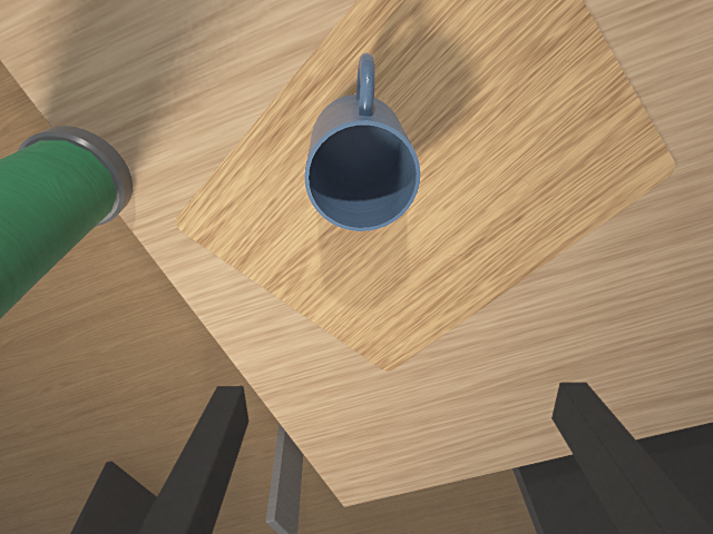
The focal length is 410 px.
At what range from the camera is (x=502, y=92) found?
1.165 ft

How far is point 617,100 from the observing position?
0.363 meters

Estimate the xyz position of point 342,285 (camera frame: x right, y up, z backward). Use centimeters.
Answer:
(-1.6, -2.1, -46.2)

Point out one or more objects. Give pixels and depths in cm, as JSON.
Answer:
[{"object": "mug", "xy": [361, 159], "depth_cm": 37.9}]

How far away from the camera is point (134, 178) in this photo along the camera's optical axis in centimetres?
38.5

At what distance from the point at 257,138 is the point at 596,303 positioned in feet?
1.420

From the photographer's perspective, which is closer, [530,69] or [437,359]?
[530,69]

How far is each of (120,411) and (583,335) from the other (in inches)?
83.85

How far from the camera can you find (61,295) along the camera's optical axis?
158.4cm

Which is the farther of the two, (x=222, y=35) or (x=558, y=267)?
(x=558, y=267)

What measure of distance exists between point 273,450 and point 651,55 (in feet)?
7.543

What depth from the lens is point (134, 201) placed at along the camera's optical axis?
0.398m

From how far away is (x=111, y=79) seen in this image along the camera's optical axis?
338mm

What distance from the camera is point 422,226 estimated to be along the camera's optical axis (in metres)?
0.424

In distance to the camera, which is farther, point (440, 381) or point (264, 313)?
point (440, 381)

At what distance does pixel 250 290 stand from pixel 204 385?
1.637m

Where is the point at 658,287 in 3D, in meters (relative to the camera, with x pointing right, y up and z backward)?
(0.361, -0.025, -0.484)

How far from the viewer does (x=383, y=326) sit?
49.8 cm
